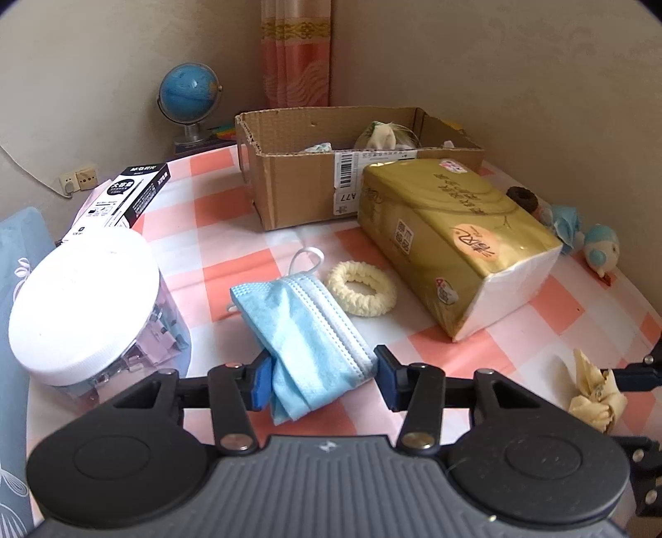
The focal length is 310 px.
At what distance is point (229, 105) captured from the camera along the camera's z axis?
1014 millimetres

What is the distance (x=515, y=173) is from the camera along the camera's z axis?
1.210 feet

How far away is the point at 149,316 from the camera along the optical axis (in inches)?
4.82

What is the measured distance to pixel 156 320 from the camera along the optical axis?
5.19 inches

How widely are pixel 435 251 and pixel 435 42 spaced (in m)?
0.471

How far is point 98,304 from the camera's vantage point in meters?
0.111

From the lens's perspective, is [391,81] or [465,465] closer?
[465,465]

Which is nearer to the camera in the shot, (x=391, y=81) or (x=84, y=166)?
(x=391, y=81)

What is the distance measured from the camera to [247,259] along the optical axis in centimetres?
23.2

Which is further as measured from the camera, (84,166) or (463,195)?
(84,166)

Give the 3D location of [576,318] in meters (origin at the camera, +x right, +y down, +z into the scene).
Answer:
(0.206, 0.034, 0.192)

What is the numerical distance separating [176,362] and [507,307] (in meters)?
0.210

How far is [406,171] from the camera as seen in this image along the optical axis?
21.3cm

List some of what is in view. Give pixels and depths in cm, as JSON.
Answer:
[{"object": "limp mask", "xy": [302, 331], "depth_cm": 13.6}, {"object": "box", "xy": [290, 182], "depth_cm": 22.2}]

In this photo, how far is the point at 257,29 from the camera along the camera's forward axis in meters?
0.845

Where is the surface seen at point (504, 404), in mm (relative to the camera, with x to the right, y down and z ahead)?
(55, 39, 78)

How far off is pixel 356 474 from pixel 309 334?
0.282ft

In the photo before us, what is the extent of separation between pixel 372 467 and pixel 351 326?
3.49 inches
